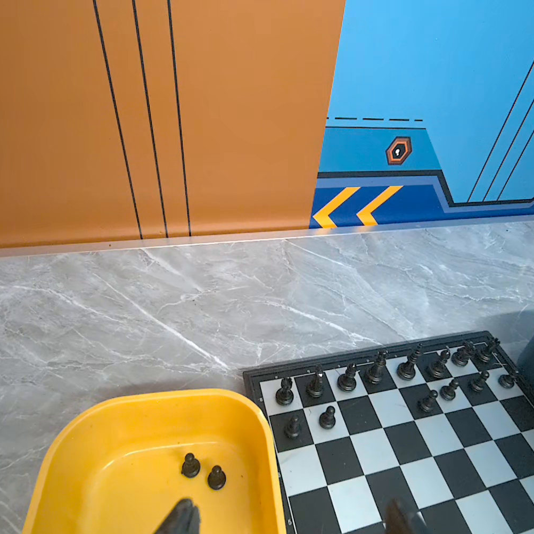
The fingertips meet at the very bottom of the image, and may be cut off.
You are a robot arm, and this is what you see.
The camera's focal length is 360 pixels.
Operator: Tell me the sideways distance I'd have to cover to line up with the board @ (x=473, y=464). I need it in inches. Number only. Use signs: + is right.
Robot: 6.9
Operator: Estimate the distance between the fingertips and the yellow tray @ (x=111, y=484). I need it in inches. Number only.
Robot: 10.7
Operator: how far is the hand from the small black pawn @ (x=285, y=395) at the finger tips
I need it in inches. Number only.
Robot: 10.3
Operator: How far away along the pointing direction is the board from the gripper fingertips? I need it in inches. Number only.
Robot: 7.0
